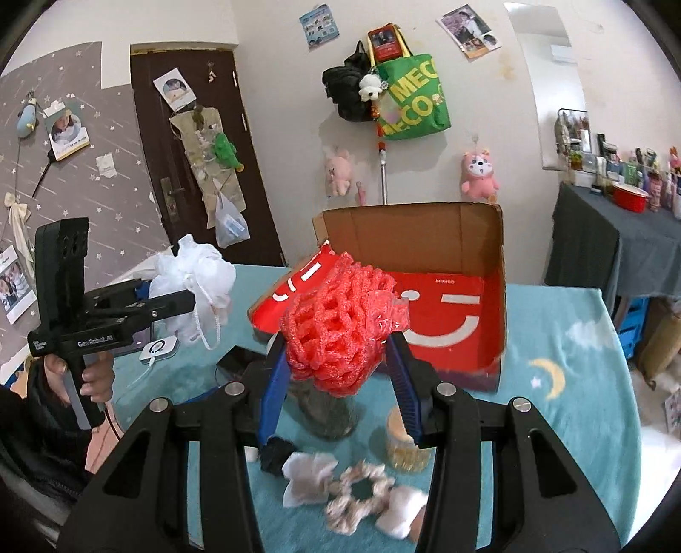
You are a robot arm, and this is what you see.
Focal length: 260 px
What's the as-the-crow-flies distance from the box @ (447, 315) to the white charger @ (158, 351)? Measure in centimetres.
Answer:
Estimated: 52.6 centimetres.
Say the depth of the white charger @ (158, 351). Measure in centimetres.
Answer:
Around 40.8 centimetres.
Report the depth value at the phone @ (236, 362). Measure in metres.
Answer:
About 0.281 metres.
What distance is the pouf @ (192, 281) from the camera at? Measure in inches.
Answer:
Close to 7.4 inches.
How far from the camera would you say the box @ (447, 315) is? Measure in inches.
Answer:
It's about 14.6 inches away.
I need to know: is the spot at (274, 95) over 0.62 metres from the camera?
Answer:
yep
